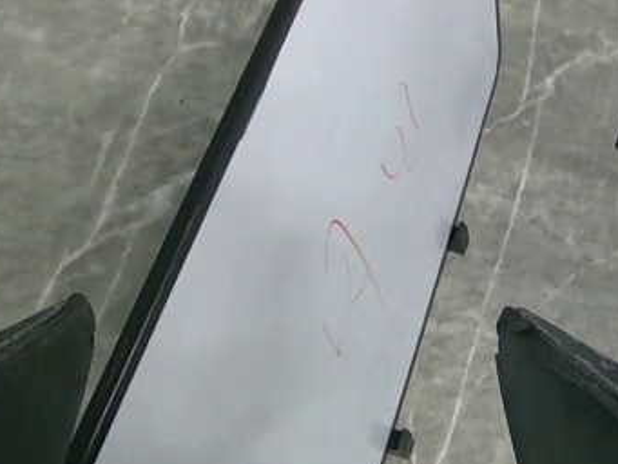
<question>I want the one farther from the camera, the point at (410, 448) or the point at (283, 296).</question>
<answer>The point at (410, 448)</answer>
<question>How much distance separates the camera from the point at (327, 290)?</question>
<answer>28.5 cm</answer>
<question>Please compute the straight-line distance between the point at (104, 58) and the point at (26, 84).</question>
<answer>4.7 cm</answer>
<question>I'd like to know which is nearer the camera: the point at (615, 292) or the point at (95, 42).</question>
<answer>The point at (95, 42)</answer>
<question>What depth does the camera see the point at (26, 84) at?</question>
<answer>37.7 cm</answer>
<question>The point at (104, 58) is how far from the camera?</question>
<answer>40.3 cm</answer>
